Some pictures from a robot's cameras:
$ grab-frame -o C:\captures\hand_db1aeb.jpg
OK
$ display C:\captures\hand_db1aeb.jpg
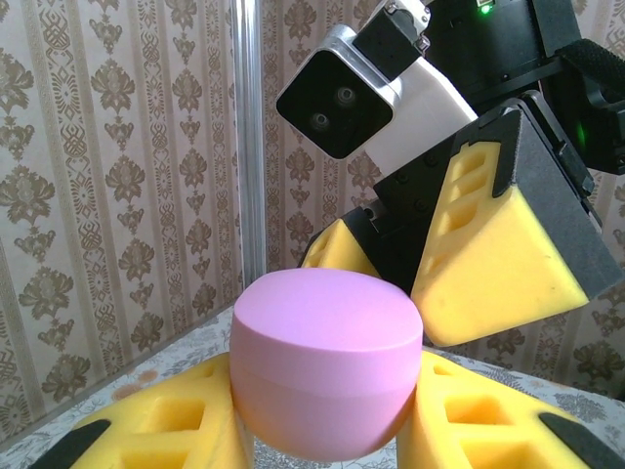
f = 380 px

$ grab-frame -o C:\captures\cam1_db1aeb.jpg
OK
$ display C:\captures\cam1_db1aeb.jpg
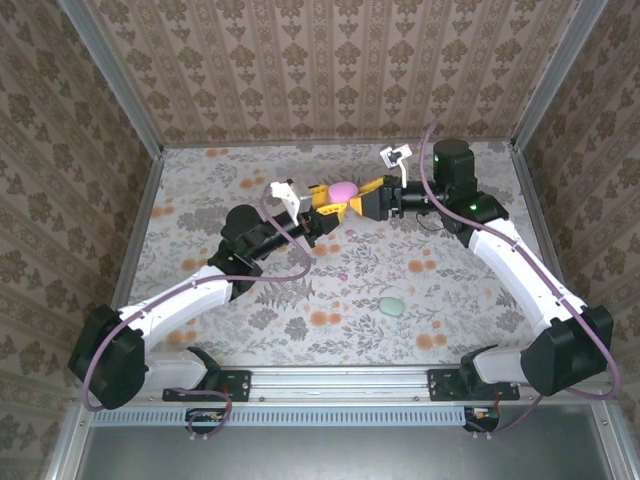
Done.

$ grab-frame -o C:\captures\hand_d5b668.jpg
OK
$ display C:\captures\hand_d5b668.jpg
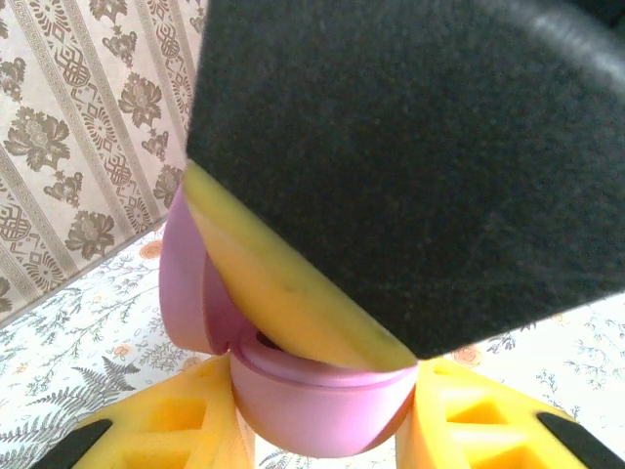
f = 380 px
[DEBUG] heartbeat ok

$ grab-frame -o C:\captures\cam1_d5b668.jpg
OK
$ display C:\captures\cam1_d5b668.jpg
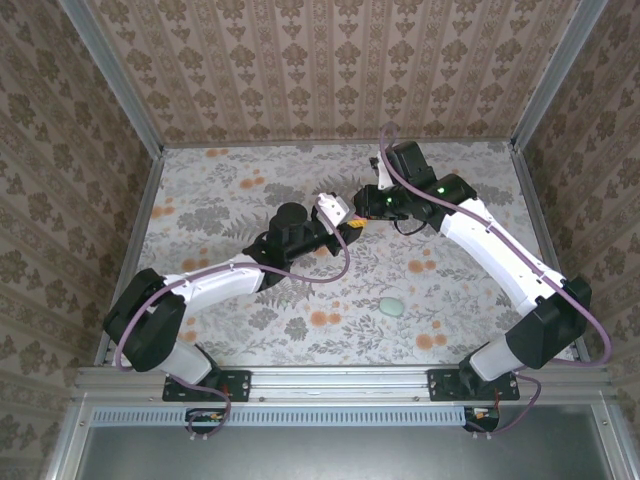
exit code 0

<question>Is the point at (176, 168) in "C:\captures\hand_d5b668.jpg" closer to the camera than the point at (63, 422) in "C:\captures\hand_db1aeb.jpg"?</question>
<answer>Nope.</answer>
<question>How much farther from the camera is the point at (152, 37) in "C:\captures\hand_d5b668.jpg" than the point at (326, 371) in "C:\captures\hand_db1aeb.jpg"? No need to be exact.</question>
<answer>454 mm.</answer>
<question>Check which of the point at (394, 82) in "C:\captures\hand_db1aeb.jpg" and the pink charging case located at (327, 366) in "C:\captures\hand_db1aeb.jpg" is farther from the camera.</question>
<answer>The point at (394, 82) in "C:\captures\hand_db1aeb.jpg".</answer>
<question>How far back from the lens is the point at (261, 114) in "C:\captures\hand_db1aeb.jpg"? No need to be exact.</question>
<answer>794 mm.</answer>
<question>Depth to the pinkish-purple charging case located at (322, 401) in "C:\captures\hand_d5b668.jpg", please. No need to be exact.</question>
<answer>62 mm.</answer>
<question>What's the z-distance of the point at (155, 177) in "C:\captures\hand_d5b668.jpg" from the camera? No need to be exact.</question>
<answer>578 mm.</answer>
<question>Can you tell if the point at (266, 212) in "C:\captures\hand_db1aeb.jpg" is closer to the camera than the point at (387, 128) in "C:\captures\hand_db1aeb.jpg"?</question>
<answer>Nope.</answer>
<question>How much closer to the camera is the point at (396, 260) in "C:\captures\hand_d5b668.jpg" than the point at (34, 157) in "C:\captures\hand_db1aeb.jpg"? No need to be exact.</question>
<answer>438 mm.</answer>
